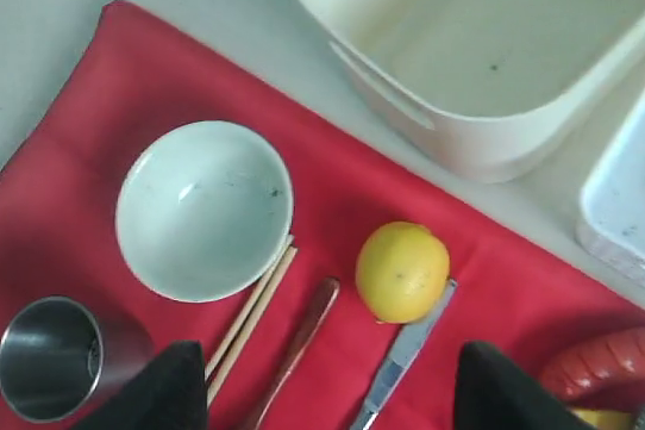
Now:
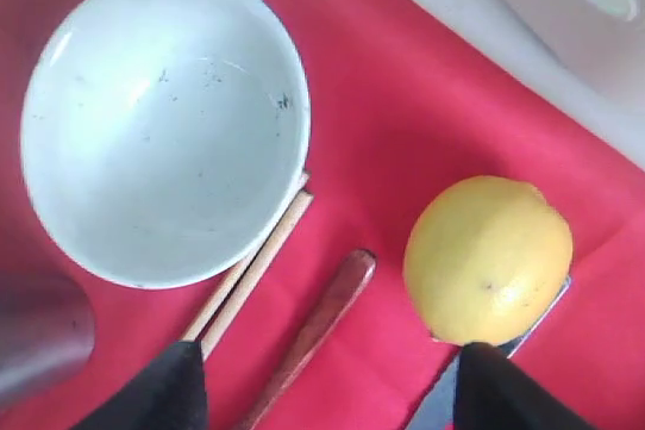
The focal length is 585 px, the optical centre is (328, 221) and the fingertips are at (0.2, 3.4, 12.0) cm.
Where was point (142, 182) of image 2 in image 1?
[186, 249]
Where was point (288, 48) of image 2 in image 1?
[276, 160]
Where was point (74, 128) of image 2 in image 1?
[145, 216]
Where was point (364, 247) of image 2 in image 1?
[331, 275]
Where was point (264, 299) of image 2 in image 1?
[270, 318]
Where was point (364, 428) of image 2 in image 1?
[342, 395]
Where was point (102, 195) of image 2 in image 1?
[164, 255]
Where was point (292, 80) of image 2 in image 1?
[279, 178]
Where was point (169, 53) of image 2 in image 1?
[201, 170]
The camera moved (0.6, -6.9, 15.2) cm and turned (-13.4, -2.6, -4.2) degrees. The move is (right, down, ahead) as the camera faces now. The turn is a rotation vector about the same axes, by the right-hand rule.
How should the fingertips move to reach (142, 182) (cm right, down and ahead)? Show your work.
In image 1: (186, 249)
Lens distortion: small
With the camera's turn undone = (186, 249) rotated by (13.4, 2.6, 4.2) degrees = (215, 102)
Parallax in y = 102 − 182 = -80 px
Pixels from centre = 102 − 221 = -119 px
Depth = (focal length × move down − pixels from centre × move ahead) / parallax = (585 × (-6.9) − (-119) × 15.2) / (-80) = (-4036.5 − (-1808.8)) / (-80) = -2227.7 / (-80) = 27.8 cm
Right of the camera = (x − centre x) × depth / focal length = (142 − 328) × 27.8 / 585 = -8.8 cm
Down from the camera = (y − centre y) × depth / focal length = (182 − 221) × 27.8 / 585 = -1.9 cm
From the fingertips = (right, down, depth) − fingertips = (-8.8, -1.9, 27.8) − (0.2, 3.4, 12.0) = (-9.0, -5.3, 15.8) cm
If I closed now, would that point be between the fingertips? no
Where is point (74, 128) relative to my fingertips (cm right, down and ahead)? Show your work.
In image 1: (145, 216)
Lens distortion: small
With the camera's turn undone = (145, 216) rotated by (13.4, 2.6, 4.2) degrees = (174, 65)
Parallax in x = 174 − 74 = 100 px
Pixels from centre = 174 − 328 = -154 px
Depth = (focal length × move right − pixels from centre × move ahead) / parallax = (585 × 0.6 − (-154) × 15.2) / 100 = (351 − (-2340.8)) / 100 = 2691.8 / 100 = 26.9 cm
Right of the camera = (x − centre x) × depth / focal length = (74 − 328) × 26.9 / 585 = -11.7 cm
Down from the camera = (y − centre y) × depth / focal length = (128 − 221) × 26.9 / 585 = -4.3 cm
From the fingertips = (right, down, depth) − fingertips = (-11.7, -4.3, 26.9) − (0.2, 3.4, 12.0) = (-11.9, -7.7, 14.9) cm
If I closed now, would that point be between the fingertips? no
